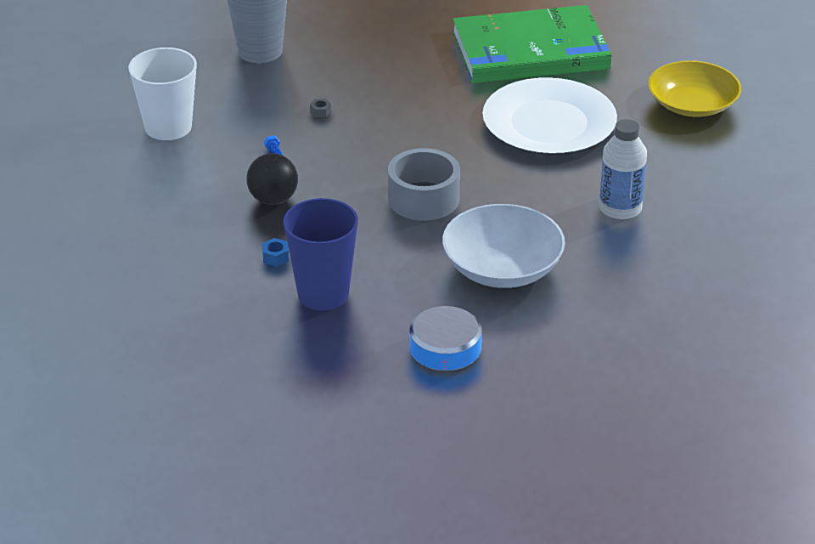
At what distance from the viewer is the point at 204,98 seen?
2.738 metres

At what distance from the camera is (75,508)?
2112mm

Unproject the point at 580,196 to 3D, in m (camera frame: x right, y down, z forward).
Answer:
(0.226, -0.098, 2.555)

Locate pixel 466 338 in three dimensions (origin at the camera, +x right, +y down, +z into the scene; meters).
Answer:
(0.069, 0.078, 2.279)

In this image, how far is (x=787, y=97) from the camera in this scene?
273.8 centimetres

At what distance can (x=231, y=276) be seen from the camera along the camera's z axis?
2425 millimetres

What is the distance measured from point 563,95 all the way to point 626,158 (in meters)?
0.291

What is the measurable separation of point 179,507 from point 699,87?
1048 mm

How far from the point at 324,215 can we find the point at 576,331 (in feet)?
1.098

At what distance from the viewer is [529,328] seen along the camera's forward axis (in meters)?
2.347

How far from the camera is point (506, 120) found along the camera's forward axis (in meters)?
2.681

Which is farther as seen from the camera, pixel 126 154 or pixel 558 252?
pixel 126 154

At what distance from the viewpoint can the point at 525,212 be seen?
2465 mm

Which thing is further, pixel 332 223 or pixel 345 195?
pixel 345 195

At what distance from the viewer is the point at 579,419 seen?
7.291 ft

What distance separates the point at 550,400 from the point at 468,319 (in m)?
0.144

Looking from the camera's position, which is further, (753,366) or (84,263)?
(84,263)
